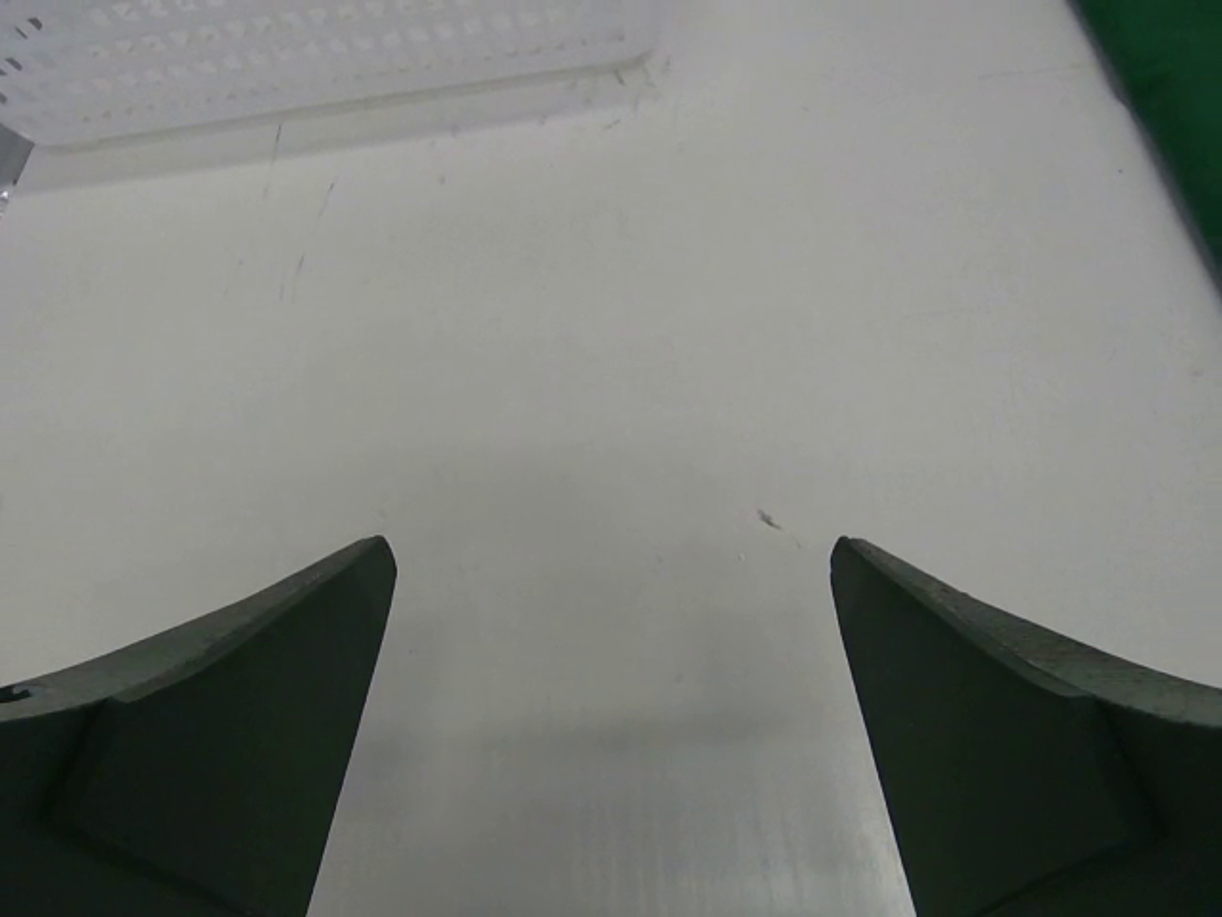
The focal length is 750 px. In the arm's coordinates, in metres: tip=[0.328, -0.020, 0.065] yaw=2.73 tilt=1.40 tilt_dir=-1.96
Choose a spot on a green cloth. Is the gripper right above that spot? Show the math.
Green cloth: at (1159, 46)
Going straight down, the gripper lands at: (634, 635)
Error right in the image ≈ 0.198 m
Error up in the image ≈ 0.211 m
Image right, in the arm's axes = (cos(yaw), sin(yaw)) = (cos(2.73), sin(2.73)) = (-0.916, 0.400)
Image up, in the arm's axes = (-sin(yaw), cos(yaw)) = (-0.400, -0.916)
Move = error right · image right + error up · image up = 0.198 · (-0.916, 0.400) + 0.211 · (-0.400, -0.916) = (-0.266, -0.114) m
Goal = tip + move = (0.328, -0.020) + (-0.266, -0.114) = (0.062, -0.134) m
Length of the move = √((-0.266)² + (-0.114)²) = 0.289 m
Lined up (within 0.02 m)? 0.289 ≥ 0.02, so no
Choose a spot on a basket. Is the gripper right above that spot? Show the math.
Basket: at (90, 71)
Going straight down, the gripper lands at: (634, 635)
Error right in the image ≈ -0.198 m
Error up in the image ≈ 0.209 m
Image right, in the arm's axes = (cos(yaw), sin(yaw)) = (cos(2.73), sin(2.73)) = (-0.916, 0.400)
Image up, in the arm's axes = (-sin(yaw), cos(yaw)) = (-0.400, -0.916)
Move = error right · image right + error up · image up = -0.198 · (-0.916, 0.400) + 0.209 · (-0.400, -0.916) = (0.098, -0.271) m
Goal = tip + move = (0.328, -0.020) + (0.098, -0.271) = (0.426, -0.291) m
Length of the move = √(0.098² + (-0.271)²) = 0.288 m
Lined up (within 0.02 m)? 0.288 ≥ 0.02, so no
